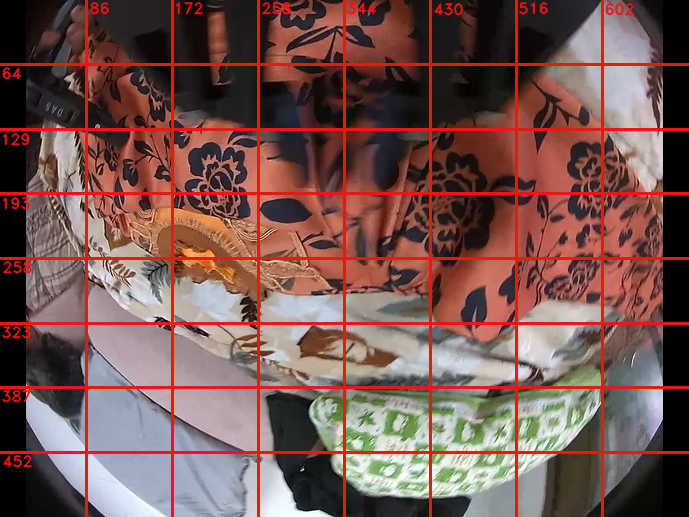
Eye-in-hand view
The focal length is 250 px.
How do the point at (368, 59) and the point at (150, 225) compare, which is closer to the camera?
The point at (368, 59).
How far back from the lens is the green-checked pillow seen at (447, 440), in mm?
Roughly 216 millimeters.
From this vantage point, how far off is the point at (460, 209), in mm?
Roughly 134 millimeters.
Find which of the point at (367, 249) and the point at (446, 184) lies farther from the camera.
The point at (367, 249).
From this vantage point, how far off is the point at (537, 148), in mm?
Roughly 98 millimeters.
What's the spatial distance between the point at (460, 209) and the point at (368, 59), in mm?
Roughly 99 millimeters.
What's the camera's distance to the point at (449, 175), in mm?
Roughly 126 millimeters.
